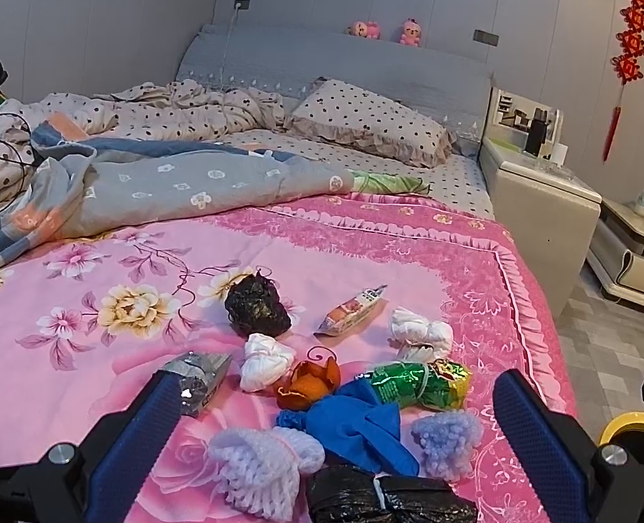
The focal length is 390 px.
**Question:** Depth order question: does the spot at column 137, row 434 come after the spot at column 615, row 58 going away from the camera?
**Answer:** no

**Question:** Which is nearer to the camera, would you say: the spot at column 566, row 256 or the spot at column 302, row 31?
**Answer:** the spot at column 566, row 256

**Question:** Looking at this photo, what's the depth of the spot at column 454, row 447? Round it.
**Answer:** 27 cm

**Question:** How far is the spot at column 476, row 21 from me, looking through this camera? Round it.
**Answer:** 194 cm

